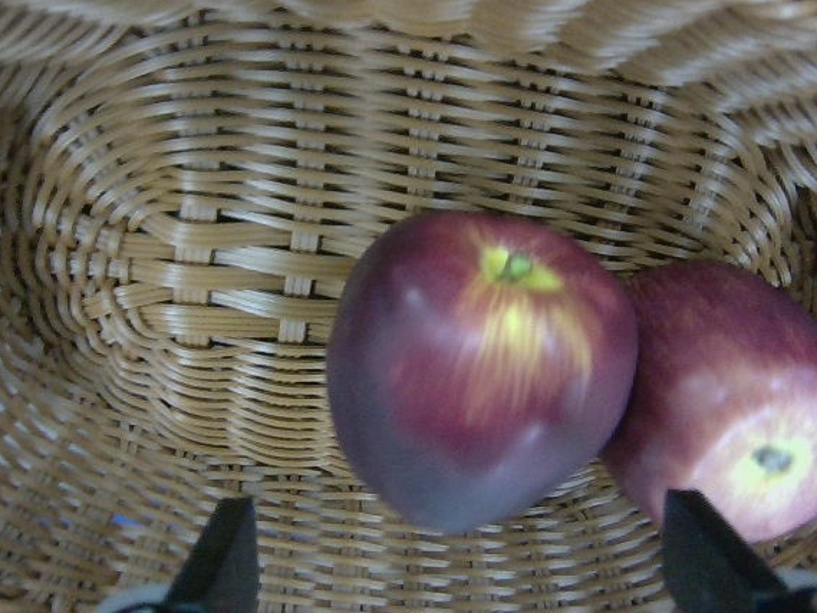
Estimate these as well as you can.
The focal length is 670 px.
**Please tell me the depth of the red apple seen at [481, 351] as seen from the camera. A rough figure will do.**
Close to 6 in.

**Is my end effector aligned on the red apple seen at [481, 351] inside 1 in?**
No

